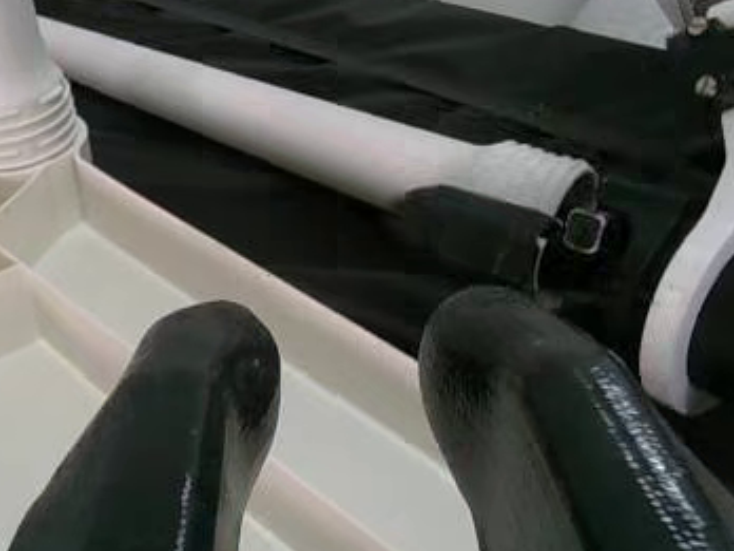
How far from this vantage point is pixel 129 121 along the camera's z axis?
43.9 cm

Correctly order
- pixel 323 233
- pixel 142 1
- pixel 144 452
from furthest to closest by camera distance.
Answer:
pixel 142 1, pixel 323 233, pixel 144 452

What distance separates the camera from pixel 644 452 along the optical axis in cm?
6.8

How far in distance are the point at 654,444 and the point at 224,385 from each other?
36mm

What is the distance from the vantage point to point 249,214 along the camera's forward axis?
374mm

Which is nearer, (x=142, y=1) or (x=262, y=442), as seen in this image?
(x=262, y=442)

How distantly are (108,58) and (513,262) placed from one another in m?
0.256

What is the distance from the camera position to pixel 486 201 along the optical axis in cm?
27.8

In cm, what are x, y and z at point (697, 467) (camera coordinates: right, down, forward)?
(2.6, 1.5, 7.0)

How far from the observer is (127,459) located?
0.065 m

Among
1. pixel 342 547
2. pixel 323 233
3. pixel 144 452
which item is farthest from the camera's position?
pixel 323 233

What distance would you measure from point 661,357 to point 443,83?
0.258 metres

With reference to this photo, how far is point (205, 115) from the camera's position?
14.92 inches

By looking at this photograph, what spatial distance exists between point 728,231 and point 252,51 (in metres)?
0.321

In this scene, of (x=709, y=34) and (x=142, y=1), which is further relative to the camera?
(x=142, y=1)

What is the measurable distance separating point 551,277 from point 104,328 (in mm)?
140

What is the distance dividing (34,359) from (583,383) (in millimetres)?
253

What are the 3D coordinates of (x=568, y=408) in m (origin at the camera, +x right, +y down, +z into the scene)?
(0.016, 0.011, 0.071)

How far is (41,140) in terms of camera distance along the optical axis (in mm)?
293

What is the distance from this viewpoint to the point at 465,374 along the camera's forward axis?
0.090 meters

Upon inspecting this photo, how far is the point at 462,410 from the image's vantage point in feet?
0.303

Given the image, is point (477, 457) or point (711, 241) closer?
point (477, 457)

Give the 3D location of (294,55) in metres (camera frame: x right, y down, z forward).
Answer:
(-0.042, -0.125, 0.487)
